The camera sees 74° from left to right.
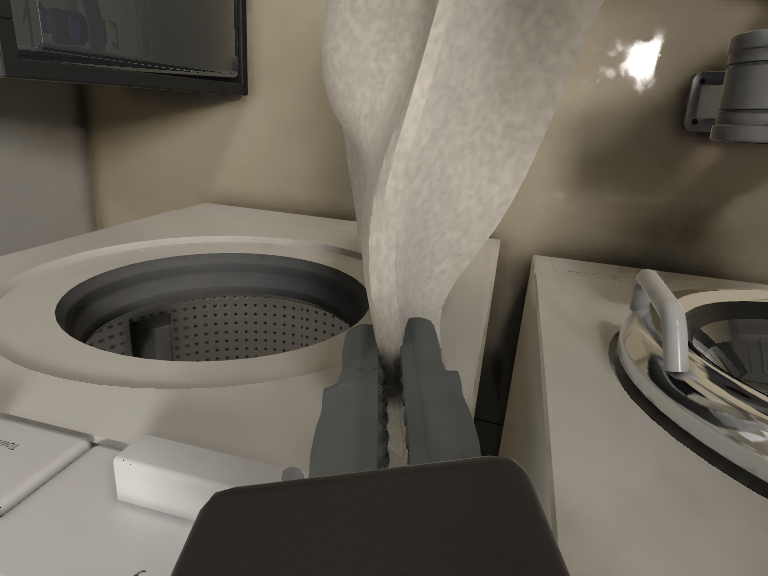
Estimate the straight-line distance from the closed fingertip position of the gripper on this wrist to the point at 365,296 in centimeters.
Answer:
47.1

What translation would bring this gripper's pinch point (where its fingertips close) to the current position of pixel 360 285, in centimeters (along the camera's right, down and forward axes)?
(-3.3, -2.2, 50.0)

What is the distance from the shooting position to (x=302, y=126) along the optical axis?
96.9 centimetres

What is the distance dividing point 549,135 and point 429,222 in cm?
79.9

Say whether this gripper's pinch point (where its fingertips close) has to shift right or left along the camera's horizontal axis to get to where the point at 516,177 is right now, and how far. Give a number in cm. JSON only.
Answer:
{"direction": "right", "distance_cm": 3.7}

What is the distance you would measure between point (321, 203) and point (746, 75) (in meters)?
0.714

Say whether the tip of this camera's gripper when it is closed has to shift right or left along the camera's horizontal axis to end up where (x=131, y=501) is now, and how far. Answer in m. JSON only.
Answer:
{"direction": "left", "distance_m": 0.134}

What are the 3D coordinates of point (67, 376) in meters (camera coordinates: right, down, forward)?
(-0.249, 0.070, 0.402)

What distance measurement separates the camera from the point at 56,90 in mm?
1010

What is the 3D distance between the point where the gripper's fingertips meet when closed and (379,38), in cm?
10.2

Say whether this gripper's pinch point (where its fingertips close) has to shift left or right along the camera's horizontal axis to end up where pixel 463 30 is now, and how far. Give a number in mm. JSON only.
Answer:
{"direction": "right", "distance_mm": 18}

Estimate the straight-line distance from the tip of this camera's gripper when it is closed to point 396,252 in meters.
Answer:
0.039

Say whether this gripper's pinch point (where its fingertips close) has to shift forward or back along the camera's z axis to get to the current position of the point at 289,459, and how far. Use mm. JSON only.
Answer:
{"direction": "forward", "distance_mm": 148}

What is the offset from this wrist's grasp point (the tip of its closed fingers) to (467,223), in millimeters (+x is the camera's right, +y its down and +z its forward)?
(24, -39, -7)

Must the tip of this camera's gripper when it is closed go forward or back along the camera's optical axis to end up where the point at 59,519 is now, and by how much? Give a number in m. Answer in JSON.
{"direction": "forward", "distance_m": 0.087}

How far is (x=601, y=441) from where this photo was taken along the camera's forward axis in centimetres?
39.0

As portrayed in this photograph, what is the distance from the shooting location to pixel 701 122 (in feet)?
2.578

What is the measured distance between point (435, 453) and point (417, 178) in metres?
0.074

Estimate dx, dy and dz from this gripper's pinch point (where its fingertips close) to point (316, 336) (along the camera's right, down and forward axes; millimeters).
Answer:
(-116, 63, 693)

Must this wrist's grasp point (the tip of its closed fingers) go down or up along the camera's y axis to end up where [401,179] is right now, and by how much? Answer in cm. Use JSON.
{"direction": "up", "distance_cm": 4.7}
